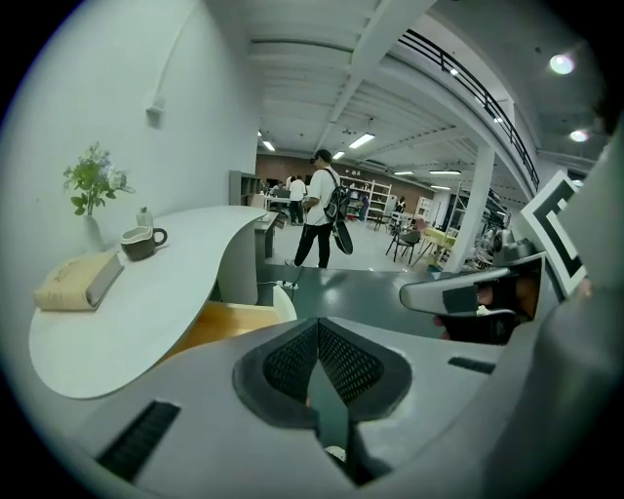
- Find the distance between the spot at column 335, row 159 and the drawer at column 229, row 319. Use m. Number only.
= 5.973
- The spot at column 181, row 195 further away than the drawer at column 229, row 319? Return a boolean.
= True
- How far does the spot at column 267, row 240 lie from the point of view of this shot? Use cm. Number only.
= 231.8
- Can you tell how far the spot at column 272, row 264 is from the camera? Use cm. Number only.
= 173.8
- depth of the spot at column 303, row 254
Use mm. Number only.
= 2029
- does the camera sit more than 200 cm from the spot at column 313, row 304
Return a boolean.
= False
